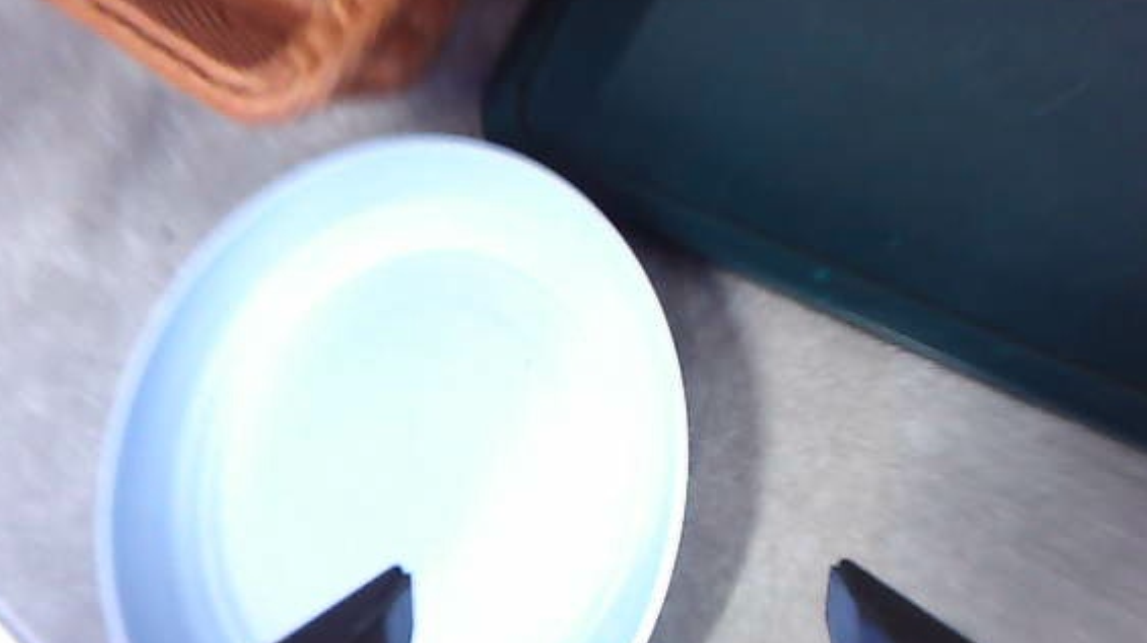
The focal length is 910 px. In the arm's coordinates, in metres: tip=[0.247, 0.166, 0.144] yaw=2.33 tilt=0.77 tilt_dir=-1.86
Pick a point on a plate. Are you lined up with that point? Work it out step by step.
Plate: pixel (411, 366)
Where the gripper would land, going straight down: (825, 612)
Error right in the picture ~ -0.128 m
Error up in the picture ~ 0.076 m
Picture right, in the arm's axes = (cos(yaw), sin(yaw)) = (cos(2.33), sin(2.33)) = (-0.688, 0.725)
Picture up, in the arm's axes = (-sin(yaw), cos(yaw)) = (-0.725, -0.688)
Move = error right * picture right + error up * picture up = -0.128 * (-0.688, 0.725) + 0.076 * (-0.725, -0.688) = (0.033, -0.145) m
Goal = tip + move = (0.247, 0.166) + (0.033, -0.145) = (0.280, 0.021) m
Distance to move = sqrt(0.033**2 + (-0.145)**2) = 0.149 m
Lined up (within 0.02 m)? 0.149 >= 0.02, so no
